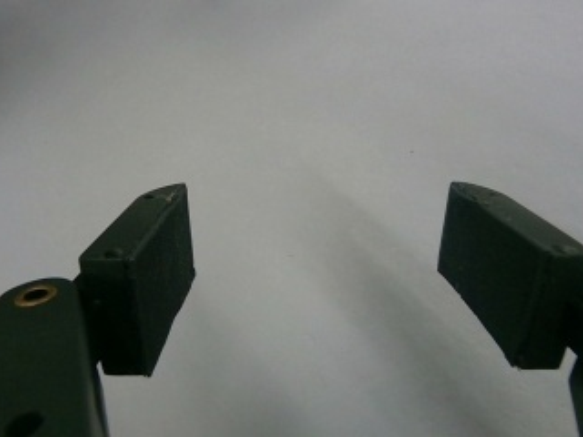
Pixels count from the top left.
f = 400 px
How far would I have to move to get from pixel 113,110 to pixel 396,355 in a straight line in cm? 20 centimetres.
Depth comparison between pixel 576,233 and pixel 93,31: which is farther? Pixel 93,31.
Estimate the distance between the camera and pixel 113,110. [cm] 23 centimetres.
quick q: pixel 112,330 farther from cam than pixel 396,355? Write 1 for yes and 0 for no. 0
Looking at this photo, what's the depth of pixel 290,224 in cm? 17 centimetres.
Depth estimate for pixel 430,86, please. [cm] 18 centimetres.
